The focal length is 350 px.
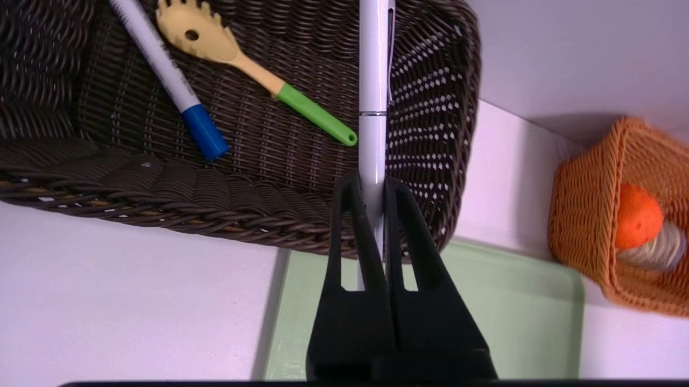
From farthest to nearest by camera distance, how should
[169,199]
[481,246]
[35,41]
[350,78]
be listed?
[481,246], [350,78], [35,41], [169,199]

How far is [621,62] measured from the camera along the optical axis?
0.940 feet

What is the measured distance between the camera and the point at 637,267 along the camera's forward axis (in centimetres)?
44.9

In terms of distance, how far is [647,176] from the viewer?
0.459 meters

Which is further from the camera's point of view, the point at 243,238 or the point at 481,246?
the point at 481,246

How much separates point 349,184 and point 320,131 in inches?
7.88

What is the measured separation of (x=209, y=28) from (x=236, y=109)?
0.201 ft

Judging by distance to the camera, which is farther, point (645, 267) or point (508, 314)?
point (645, 267)

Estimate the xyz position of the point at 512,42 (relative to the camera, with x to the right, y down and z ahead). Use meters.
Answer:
(0.142, -0.129, 0.290)

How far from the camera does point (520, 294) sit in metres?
0.407

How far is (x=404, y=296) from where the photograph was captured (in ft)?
0.252

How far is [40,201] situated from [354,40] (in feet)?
0.798

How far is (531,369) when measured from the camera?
0.406 metres

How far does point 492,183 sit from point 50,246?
41.1cm

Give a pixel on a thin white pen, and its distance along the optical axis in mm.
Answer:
[373,97], 111 mm

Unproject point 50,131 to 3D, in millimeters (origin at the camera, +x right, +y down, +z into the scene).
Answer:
(-178, -39, 209)

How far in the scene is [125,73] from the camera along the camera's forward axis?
0.815 ft

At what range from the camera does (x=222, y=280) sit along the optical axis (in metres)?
0.277
